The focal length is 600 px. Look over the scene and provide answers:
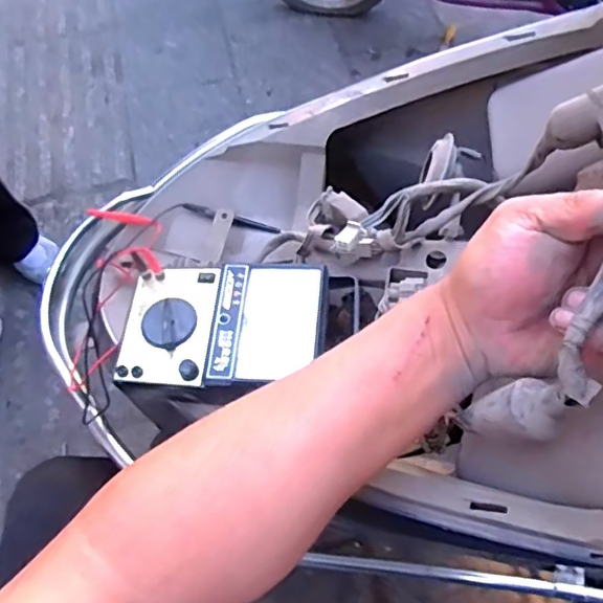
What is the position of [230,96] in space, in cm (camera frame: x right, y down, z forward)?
(-19.1, -55.3, 162.7)

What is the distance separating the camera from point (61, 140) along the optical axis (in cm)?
153.0

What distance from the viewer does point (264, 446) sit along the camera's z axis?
0.327 meters

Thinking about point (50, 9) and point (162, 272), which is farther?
point (50, 9)

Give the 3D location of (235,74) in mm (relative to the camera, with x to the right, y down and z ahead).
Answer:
(-184, -627, 1667)

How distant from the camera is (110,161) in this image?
153.6cm

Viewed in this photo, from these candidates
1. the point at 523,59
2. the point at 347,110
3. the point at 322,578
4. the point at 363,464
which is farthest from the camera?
the point at 322,578

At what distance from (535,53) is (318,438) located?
408mm

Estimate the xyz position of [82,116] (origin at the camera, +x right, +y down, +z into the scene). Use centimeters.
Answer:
(-57.8, -48.7, 158.7)

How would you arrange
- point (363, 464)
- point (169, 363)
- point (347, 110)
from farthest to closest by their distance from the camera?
point (347, 110)
point (169, 363)
point (363, 464)

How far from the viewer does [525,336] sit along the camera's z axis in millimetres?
337

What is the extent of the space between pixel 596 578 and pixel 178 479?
676 millimetres

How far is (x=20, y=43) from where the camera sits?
179.5 cm

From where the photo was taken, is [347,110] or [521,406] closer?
[521,406]

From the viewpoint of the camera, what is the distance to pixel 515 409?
327 mm

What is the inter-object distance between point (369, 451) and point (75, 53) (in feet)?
5.656

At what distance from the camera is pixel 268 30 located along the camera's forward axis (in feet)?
5.781

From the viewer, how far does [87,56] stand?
5.628 feet

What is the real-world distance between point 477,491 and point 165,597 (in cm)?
20.1

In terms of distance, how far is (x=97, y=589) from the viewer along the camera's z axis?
0.968 feet

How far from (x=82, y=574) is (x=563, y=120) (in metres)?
0.402

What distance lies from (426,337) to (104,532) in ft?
0.667

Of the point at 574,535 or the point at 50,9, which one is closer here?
the point at 574,535
